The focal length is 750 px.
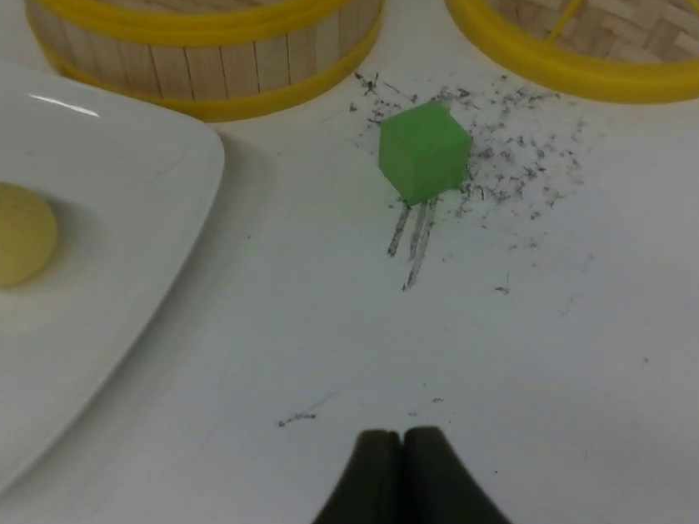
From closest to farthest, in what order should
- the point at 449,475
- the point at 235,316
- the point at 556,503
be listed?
1. the point at 449,475
2. the point at 556,503
3. the point at 235,316

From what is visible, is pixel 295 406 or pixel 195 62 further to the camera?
pixel 195 62

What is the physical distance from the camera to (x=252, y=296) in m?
0.368

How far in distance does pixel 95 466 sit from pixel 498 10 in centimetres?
35.3

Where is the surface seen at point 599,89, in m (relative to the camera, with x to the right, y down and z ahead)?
(0.149, -0.103, 0.452)

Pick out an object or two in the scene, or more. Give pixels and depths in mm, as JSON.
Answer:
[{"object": "green block", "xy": [422, 148], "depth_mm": 381}, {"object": "steamer basket", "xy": [202, 61], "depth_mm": 405}]

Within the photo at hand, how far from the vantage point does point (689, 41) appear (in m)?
0.460

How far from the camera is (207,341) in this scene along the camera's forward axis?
35.2 cm

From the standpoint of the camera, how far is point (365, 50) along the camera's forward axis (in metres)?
0.472

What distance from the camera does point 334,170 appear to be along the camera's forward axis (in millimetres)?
419

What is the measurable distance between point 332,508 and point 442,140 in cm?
31.3

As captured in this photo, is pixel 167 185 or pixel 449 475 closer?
pixel 449 475

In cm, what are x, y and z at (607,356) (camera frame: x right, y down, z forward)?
(12.2, 4.4, 35.3)

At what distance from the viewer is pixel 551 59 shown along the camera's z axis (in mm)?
454

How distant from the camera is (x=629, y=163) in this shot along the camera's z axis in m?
0.428

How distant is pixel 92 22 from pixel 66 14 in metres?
0.015

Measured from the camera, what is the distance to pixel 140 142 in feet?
1.330

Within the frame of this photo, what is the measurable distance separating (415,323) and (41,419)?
0.170m
